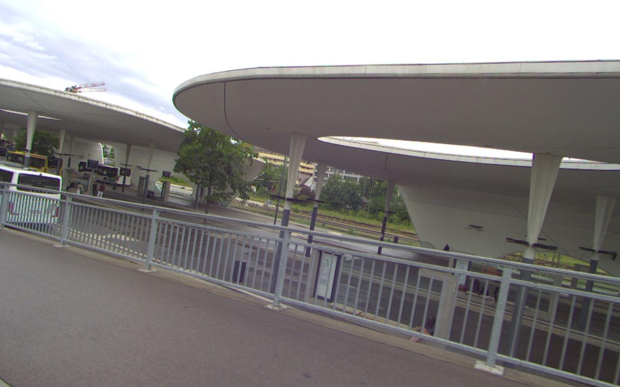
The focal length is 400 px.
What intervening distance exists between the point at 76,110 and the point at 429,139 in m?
22.7

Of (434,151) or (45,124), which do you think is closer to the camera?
(434,151)

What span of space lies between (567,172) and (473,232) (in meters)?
24.7

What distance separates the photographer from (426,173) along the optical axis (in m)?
24.9

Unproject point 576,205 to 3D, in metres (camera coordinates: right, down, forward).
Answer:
(18.91, 0.82, 28.62)

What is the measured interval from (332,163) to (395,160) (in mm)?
6098

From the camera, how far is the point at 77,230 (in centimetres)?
733

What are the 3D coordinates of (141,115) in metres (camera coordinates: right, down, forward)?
(-11.38, -5.05, 27.15)

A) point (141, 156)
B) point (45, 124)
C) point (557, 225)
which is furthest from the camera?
point (141, 156)

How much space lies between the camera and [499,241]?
40.9 meters

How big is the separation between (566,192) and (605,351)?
26.9ft

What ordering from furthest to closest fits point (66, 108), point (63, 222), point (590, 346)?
point (66, 108), point (590, 346), point (63, 222)

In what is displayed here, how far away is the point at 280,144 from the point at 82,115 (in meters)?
13.8

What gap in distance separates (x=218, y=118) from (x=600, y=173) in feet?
55.2

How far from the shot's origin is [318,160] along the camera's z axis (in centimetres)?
2816

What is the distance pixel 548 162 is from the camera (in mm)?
12446

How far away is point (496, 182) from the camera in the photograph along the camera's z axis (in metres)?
23.1

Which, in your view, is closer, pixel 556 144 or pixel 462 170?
pixel 556 144

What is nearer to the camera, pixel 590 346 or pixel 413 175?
pixel 590 346

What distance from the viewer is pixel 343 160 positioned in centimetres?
2600

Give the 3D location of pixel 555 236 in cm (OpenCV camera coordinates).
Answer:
(2354, 397, 3845)

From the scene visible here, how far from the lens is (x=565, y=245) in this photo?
1498 inches

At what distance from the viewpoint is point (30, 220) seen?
815 centimetres
